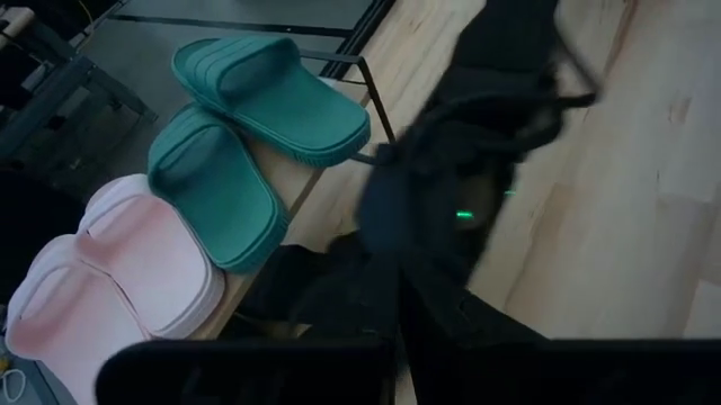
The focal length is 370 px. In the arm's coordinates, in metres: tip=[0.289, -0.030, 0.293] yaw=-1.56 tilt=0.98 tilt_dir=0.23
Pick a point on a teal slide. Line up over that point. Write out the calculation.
Teal slide: pixel (243, 77)
Going straight down, the gripper lands at: (471, 393)
Offset right in the image ≈ -0.162 m
Offset up in the image ≈ 0.266 m
Image right, in the arm's axes = (cos(yaw), sin(yaw)) = (cos(-1.56), sin(-1.56)) = (0.011, -1.000)
Image up, in the arm's axes = (-sin(yaw), cos(yaw)) = (1.000, 0.011)
Move = offset right · image right + offset up · image up = -0.162 · (0.011, -1.000) + 0.266 · (1.000, 0.011) = (0.264, 0.165) m
New position = tip + move = (0.289, -0.030) + (0.264, 0.165) = (0.553, 0.135) m
Length of the move = √(0.264² + 0.165²) = 0.311 m
Lined up before moving (within 0.02 m)? 0.311 ≥ 0.02, so no
